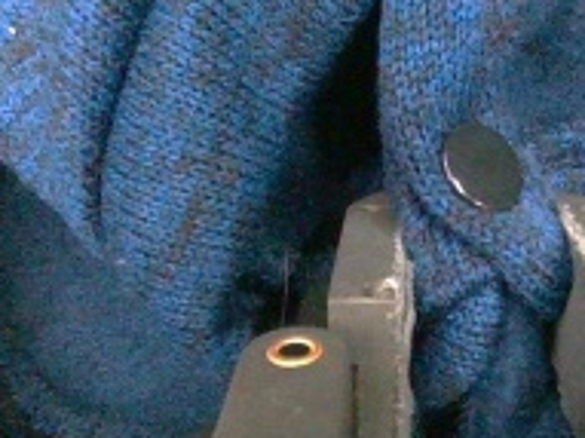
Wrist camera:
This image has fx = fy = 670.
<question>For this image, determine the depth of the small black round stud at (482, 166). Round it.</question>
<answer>0.09 m.</answer>
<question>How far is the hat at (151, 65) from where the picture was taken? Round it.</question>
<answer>0.09 m.</answer>
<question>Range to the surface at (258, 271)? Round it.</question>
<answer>0.10 m.</answer>
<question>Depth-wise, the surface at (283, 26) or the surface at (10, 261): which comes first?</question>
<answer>The surface at (283, 26).</answer>
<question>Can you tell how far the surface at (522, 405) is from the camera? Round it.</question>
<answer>0.09 m.</answer>
